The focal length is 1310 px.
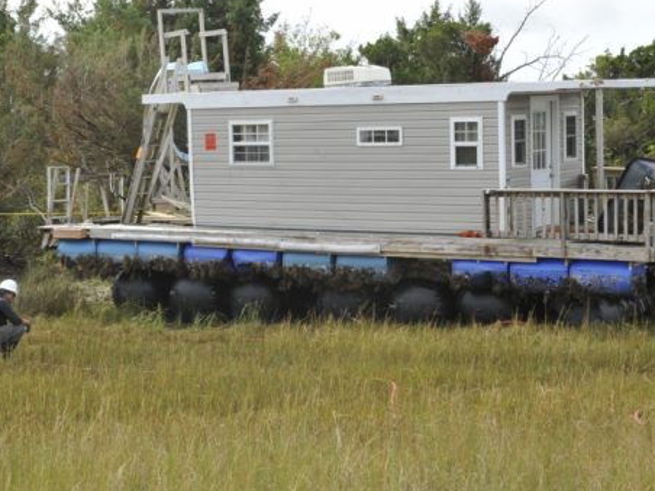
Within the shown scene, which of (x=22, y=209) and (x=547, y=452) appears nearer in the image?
(x=547, y=452)

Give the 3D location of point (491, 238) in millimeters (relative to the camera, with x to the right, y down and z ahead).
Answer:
(2317, -104, 18671)

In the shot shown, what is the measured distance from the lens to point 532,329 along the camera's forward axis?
664 inches

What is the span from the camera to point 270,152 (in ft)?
69.1

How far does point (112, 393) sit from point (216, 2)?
3363 centimetres

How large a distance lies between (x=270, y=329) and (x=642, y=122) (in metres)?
18.7

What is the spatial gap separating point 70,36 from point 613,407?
3322 centimetres

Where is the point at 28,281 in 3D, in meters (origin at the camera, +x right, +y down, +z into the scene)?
(-5.03, 0.61, 21.86)

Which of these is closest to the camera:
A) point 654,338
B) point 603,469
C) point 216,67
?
point 603,469

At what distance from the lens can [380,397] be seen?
40.9 feet

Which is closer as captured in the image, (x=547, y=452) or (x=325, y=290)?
(x=547, y=452)

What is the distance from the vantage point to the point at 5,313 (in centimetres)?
1471

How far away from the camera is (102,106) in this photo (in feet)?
98.0

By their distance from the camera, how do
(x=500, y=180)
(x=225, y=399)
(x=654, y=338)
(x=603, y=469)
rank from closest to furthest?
(x=603, y=469), (x=225, y=399), (x=654, y=338), (x=500, y=180)

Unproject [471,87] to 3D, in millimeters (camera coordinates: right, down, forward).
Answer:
(2075, -2278, 18999)

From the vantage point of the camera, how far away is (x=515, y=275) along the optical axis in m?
17.9

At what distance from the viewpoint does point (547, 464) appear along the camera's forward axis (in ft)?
27.8

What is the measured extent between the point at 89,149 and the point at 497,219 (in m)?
14.3

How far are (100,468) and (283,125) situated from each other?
13.0 meters

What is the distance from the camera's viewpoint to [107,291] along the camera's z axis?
24.1 metres

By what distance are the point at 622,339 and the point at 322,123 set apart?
6.53 m

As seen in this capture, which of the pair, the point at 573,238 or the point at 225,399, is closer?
the point at 225,399

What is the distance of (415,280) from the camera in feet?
62.4
